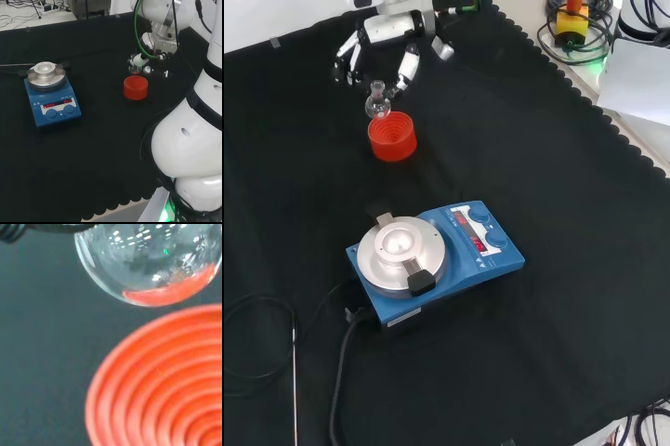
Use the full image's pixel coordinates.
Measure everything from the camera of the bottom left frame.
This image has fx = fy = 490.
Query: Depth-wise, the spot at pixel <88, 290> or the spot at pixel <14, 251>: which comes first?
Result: the spot at pixel <88, 290>
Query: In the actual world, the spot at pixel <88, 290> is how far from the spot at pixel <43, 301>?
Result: 3 cm
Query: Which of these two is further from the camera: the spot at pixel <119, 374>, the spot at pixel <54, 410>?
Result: the spot at pixel <54, 410>
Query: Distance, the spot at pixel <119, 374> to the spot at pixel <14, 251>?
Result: 23 cm
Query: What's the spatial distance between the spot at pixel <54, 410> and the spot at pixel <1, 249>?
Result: 19 cm
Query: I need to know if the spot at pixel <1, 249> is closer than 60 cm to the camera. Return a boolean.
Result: true
